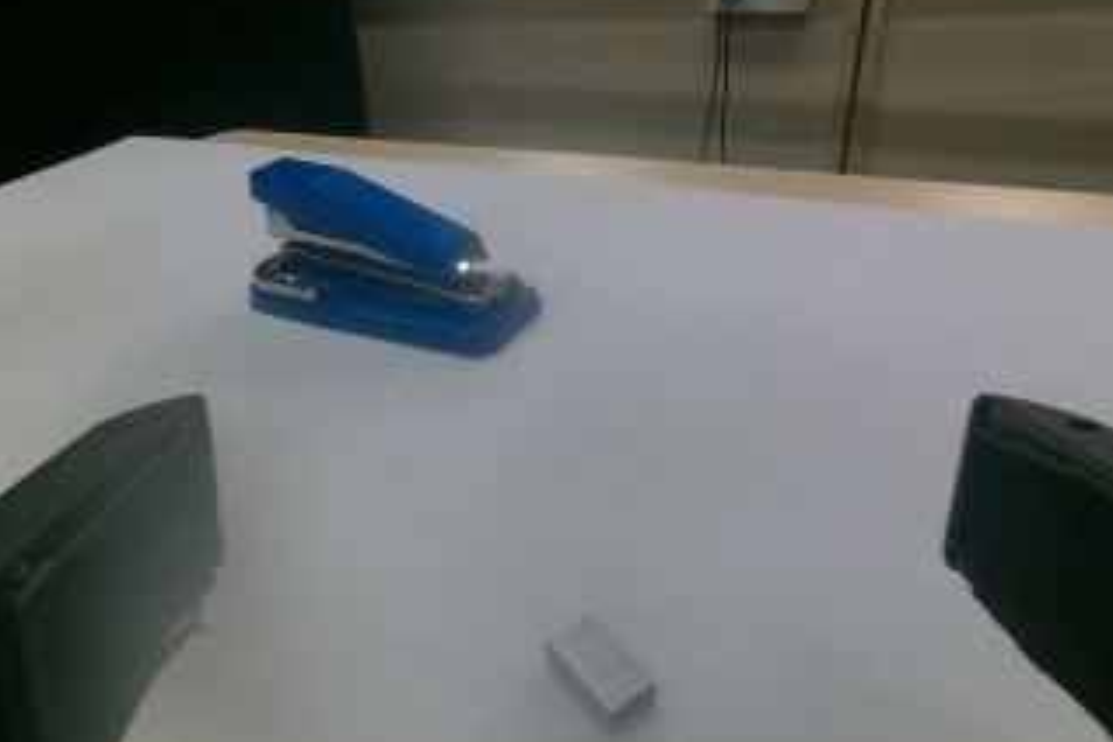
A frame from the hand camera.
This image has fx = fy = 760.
Q1. If the camera's view of one object were obstructed by the other after lining them up, which would be doing the obstructing, the silver staple block at x=589, y=659 or the blue stapler?
A1. the silver staple block

Q2. To get the silver staple block at x=589, y=659 sharp after focusing on the blue stapler, would the focus have to move closer in?
A2. yes

Q3. In the camera view, does sliding the silver staple block at x=589, y=659 toward the blue stapler mean moving it right or left?
A3. left

Q4. Which of the blue stapler or the silver staple block at x=589, y=659 would a right-to-left scan of the image pass over first?
A4. the silver staple block

Q5. From a fixed spot the same distance from both, which of the blue stapler or the silver staple block at x=589, y=659 would need more zoom to fill the frame?
A5. the silver staple block

